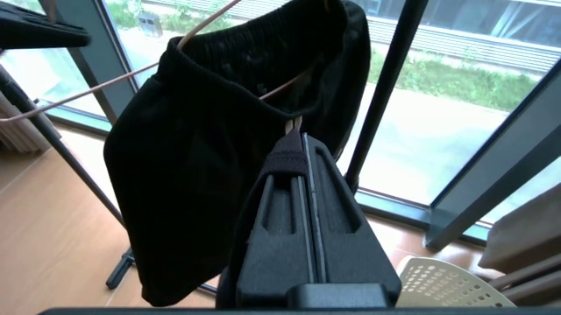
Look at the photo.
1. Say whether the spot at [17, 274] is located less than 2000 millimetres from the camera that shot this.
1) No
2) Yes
2
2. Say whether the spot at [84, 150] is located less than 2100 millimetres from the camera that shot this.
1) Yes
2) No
1
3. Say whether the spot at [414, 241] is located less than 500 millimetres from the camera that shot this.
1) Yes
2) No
2
